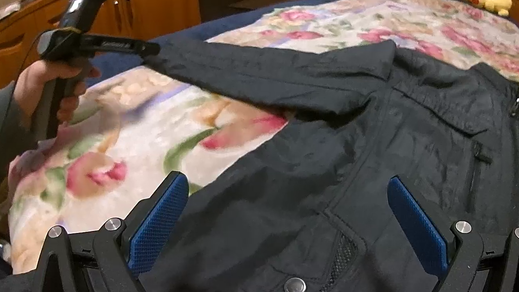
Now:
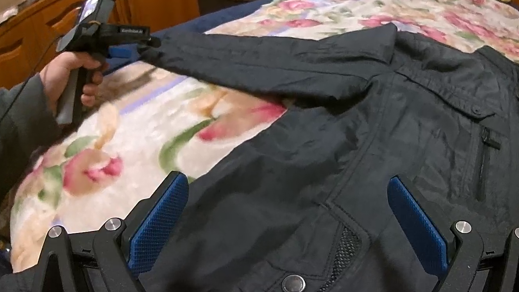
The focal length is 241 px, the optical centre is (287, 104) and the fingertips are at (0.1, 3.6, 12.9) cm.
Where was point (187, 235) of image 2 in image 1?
[193, 239]
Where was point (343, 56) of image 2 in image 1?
[343, 72]
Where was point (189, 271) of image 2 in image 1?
[194, 274]
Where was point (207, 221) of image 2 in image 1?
[213, 227]
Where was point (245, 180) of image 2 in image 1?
[249, 189]
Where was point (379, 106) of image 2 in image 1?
[376, 121]
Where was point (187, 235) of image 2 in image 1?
[194, 239]
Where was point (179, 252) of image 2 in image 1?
[185, 257]
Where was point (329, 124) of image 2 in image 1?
[329, 137]
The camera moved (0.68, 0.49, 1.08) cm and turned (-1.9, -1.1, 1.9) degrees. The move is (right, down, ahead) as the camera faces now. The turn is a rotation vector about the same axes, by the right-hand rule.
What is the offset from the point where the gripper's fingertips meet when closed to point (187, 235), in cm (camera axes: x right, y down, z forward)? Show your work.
Match in image 1: (193, 239)
Lens distortion: too large to triangulate
Estimated depth ~ 13.0 cm
Right of the camera ~ -6.5 cm
Down from the camera ~ 8.5 cm
From the fingertips = (right, down, depth) - fingertips = (-6.5, 8.5, 13.0) - (0.1, 3.6, 12.9) = (-6.6, 4.9, 0.1) cm
Between the fingers? no
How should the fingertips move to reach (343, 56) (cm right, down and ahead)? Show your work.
Match in image 1: (343, 72)
Lens distortion: small
Corrected for the turn = (343, 72) rotated by (1.9, 1.1, -1.9) degrees = (347, 62)
Shift in y = 62 - 56 = 6 px, too small to triangulate
Estimated depth ~ 29.3 cm
Right of the camera ~ 7.1 cm
Down from the camera ~ -6.0 cm
From the fingertips = (right, down, depth) - fingertips = (7.1, -6.0, 29.3) - (0.1, 3.6, 12.9) = (7.0, -9.6, 16.4) cm
Between the fingers? no
